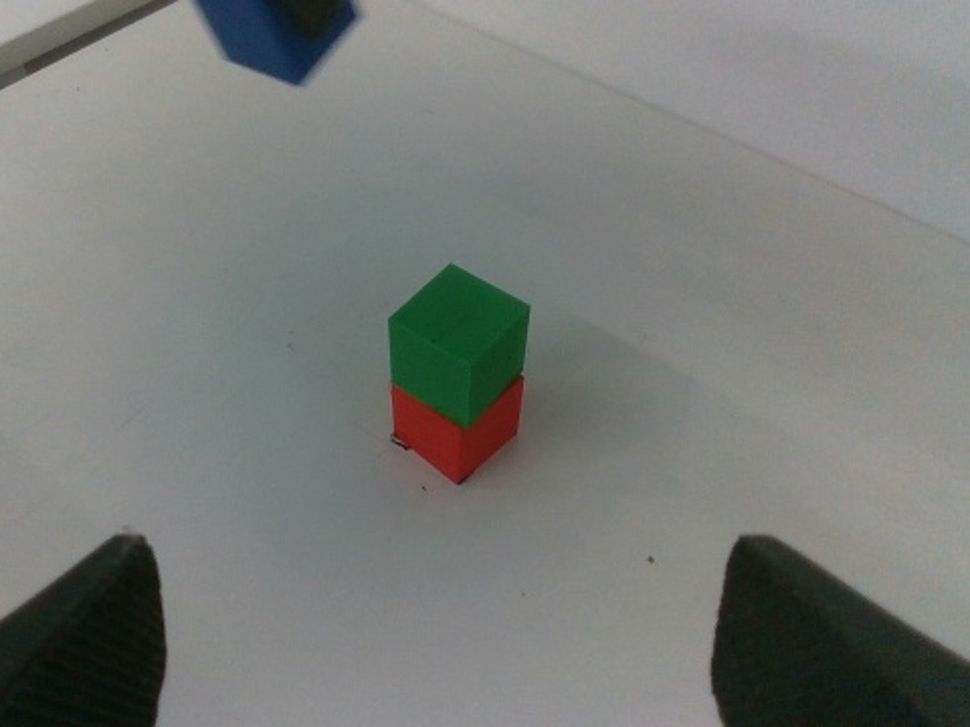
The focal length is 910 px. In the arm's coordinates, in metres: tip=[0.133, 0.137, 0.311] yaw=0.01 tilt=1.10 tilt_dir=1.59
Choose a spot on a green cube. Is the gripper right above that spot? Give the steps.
Green cube: pixel (459, 330)
Spot straight below the gripper: below the image
Gap right in the image ≈ 0.021 m
Gap up in the image ≈ 0.243 m
Image right, in the arm's axes = (cos(yaw), sin(yaw)) = (cos(0.01), sin(0.01)) = (1.000, 0.010)
Image up, in the arm's axes = (-sin(yaw), cos(yaw)) = (-0.010, 1.000)
Move = gap right × image right + gap up × image up = 0.021 × (1.000, 0.010) + 0.243 × (-0.010, 1.000) = (0.019, 0.243) m
Target = tip + move = (0.133, 0.137) + (0.019, 0.243) = (0.152, 0.380) m
Length of the move = √(0.019² + 0.243²) = 0.244 m
Lined up (within 0.02 m)? 0.244 ≥ 0.02, so no
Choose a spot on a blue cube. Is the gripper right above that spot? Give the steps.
Blue cube: pixel (275, 33)
Spot straight below the gripper: below the image
Gap right in the image ≈ -0.059 m
Gap up in the image ≈ 0.305 m
Image right, in the arm's axes = (cos(yaw), sin(yaw)) = (cos(0.01), sin(0.01)) = (1.000, 0.010)
Image up, in the arm's axes = (-sin(yaw), cos(yaw)) = (-0.010, 1.000)
Move = gap right × image right + gap up × image up = -0.059 × (1.000, 0.010) + 0.305 × (-0.010, 1.000) = (-0.062, 0.304) m
Target = tip + move = (0.133, 0.137) + (-0.062, 0.304) = (0.071, 0.441) m
Length of the move = √((-0.062)² + 0.304²) = 0.310 m
Lined up (within 0.02 m)? 0.310 ≥ 0.02, so no
